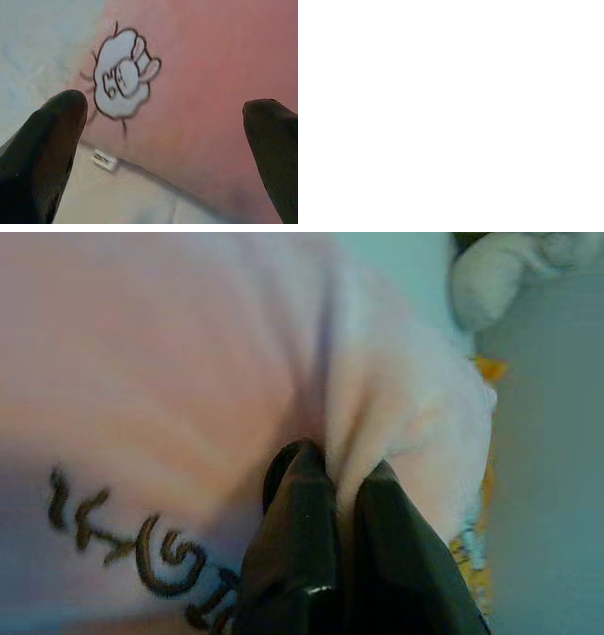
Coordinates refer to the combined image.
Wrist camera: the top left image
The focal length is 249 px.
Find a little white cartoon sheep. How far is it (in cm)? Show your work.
Location: (121, 74)
Opposite edges: (107, 115), (139, 35)
Size in pixels = √((139 − 107)² + (115 − 35)²) = 86 px
True size ≈ 8.1 cm
Depth = focal length × true size ÷ size in pixels = 249 × 8.1 ÷ 86 = 23.5 cm
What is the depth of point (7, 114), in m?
0.343
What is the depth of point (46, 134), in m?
0.067
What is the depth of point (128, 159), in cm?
25.2
